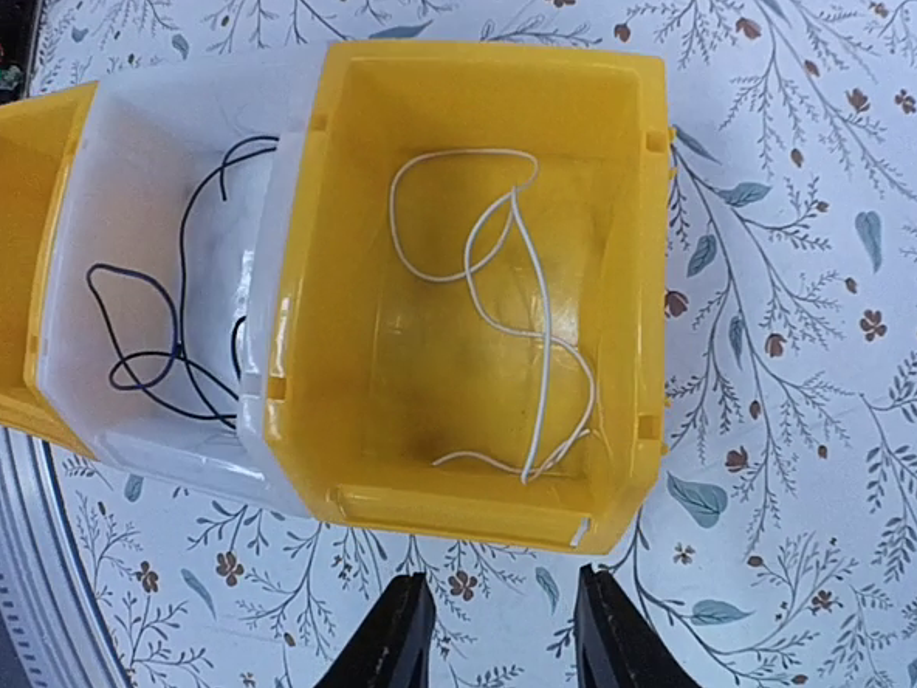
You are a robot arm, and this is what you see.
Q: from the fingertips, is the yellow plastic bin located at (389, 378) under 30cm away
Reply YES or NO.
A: YES
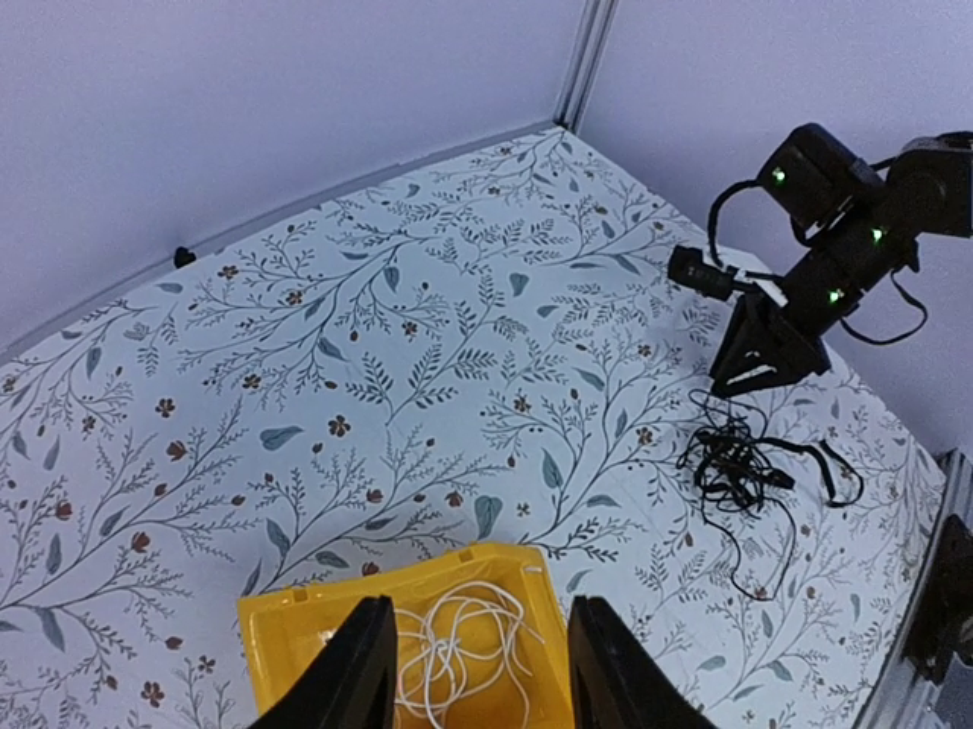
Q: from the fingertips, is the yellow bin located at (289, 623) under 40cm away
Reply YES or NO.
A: YES
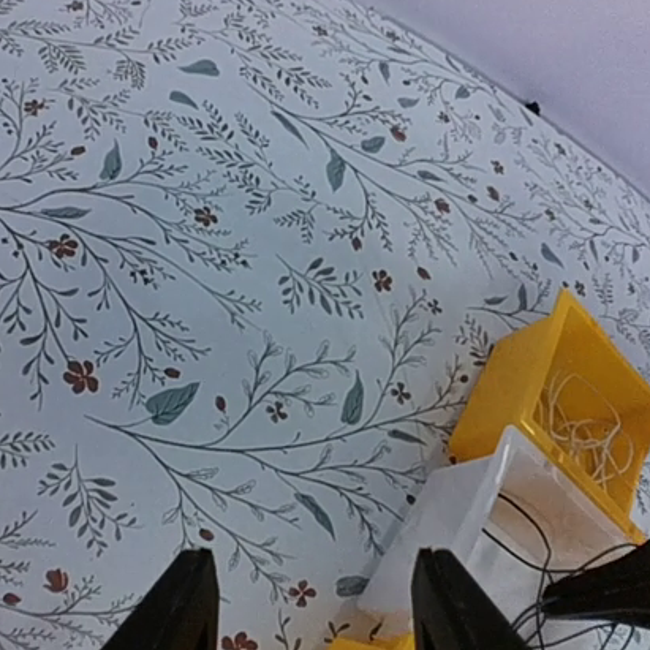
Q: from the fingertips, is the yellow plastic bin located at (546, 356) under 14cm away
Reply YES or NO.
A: NO
